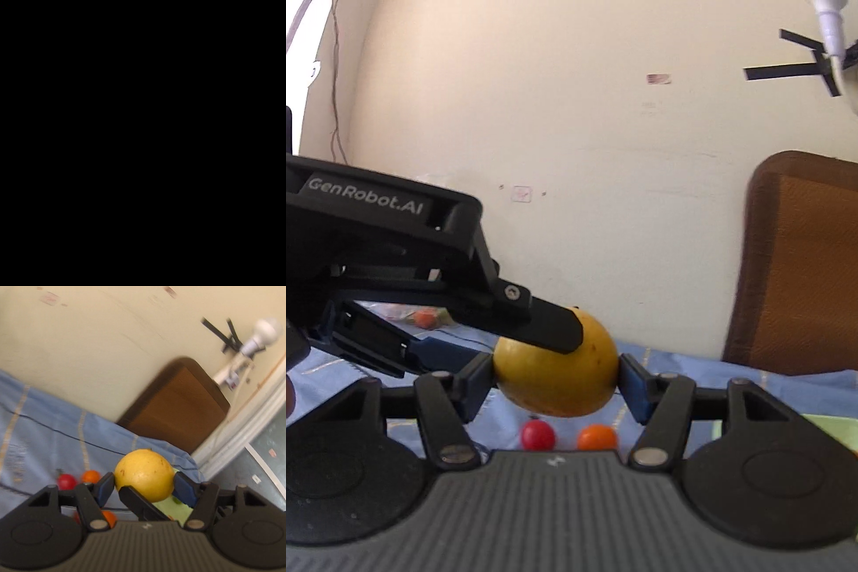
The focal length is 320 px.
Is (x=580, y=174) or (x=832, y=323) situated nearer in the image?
(x=832, y=323)

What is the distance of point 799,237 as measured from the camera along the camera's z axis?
0.314 metres

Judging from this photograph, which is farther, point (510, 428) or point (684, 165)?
point (684, 165)

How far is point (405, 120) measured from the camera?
56.7 cm

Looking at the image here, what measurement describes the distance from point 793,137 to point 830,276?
0.176m

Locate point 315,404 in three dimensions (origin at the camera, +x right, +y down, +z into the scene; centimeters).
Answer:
(-25.0, 11.8, 23.5)

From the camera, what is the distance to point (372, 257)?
0.076m

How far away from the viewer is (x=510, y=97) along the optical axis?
463 millimetres

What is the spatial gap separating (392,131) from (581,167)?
1.528 feet

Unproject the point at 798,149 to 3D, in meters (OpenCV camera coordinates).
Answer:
(0.286, -0.168, 0.310)

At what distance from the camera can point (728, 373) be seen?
1.193 ft

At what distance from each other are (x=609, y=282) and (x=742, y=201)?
0.210m

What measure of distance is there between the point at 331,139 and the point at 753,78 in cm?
91.2

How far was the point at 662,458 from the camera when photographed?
57mm

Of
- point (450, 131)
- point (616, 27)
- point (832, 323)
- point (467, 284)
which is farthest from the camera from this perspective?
point (450, 131)

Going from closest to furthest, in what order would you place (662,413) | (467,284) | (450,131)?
(662,413) < (467,284) < (450,131)

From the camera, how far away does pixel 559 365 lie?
130 mm

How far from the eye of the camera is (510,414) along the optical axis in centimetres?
29.3

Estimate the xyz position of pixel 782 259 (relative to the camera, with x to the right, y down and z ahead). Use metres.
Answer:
(0.250, -0.029, 0.331)

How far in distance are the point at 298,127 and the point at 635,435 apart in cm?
95.7

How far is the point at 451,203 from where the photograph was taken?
0.255 feet

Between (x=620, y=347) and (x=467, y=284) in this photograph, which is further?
(x=620, y=347)

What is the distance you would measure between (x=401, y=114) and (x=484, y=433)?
65.3cm
